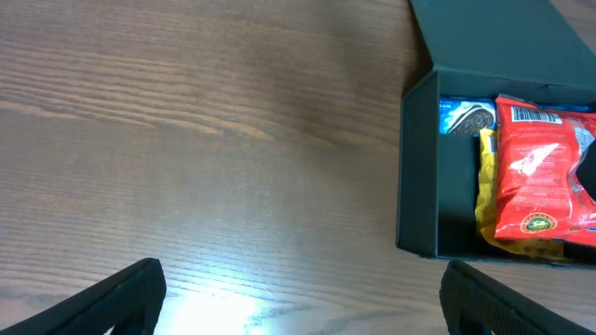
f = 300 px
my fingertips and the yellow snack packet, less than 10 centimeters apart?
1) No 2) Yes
1
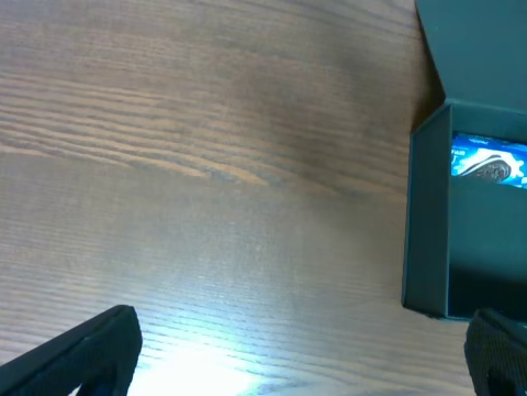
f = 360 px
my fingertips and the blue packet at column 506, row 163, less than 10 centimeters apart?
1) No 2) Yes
1
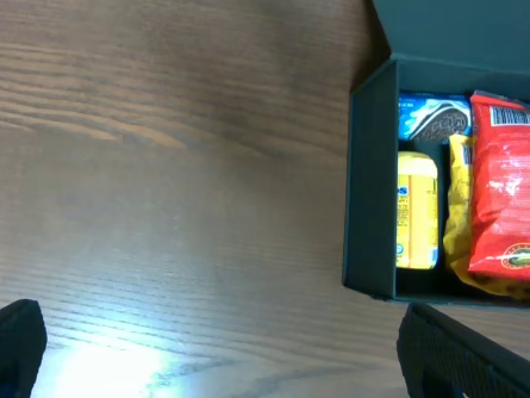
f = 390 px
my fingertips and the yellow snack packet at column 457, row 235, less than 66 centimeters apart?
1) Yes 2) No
1
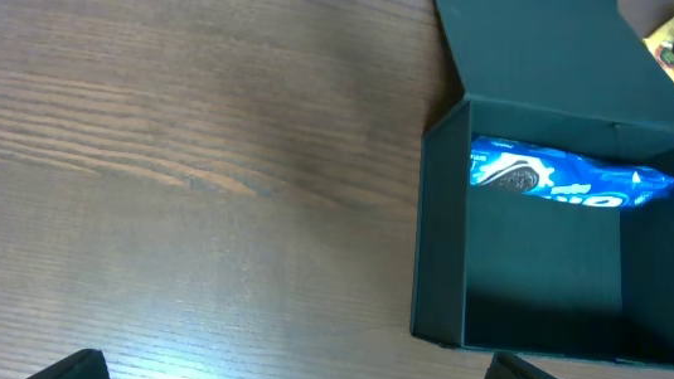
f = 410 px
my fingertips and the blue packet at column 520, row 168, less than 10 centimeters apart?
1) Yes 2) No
2
